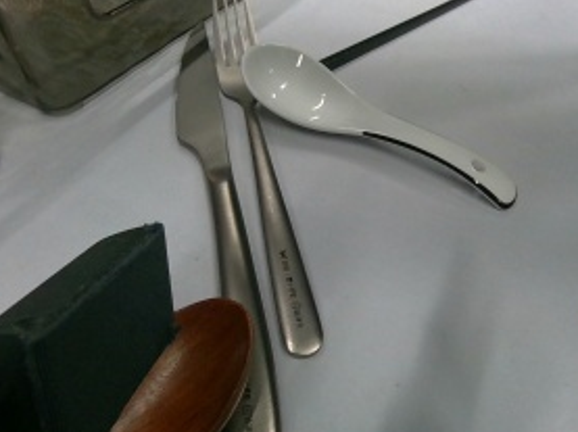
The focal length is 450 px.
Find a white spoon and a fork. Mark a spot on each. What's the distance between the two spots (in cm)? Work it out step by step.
White spoon: pixel (293, 82), depth: about 20.8 cm
Fork: pixel (234, 40), depth: about 25.6 cm
Offset in the image plane: about 5.4 cm
Depth offset = 25.6 - 20.8 = 4.8 cm
Distance = sqrt(offset in the image plane^2 + depth offset^2) = sqrt(5.4^2 + 4.8^2) = 7.2 cm
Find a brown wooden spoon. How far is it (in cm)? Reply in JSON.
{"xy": [184, 399], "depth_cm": 11.1}
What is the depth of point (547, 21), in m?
0.305
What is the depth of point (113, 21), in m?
0.207
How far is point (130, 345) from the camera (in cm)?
7.7
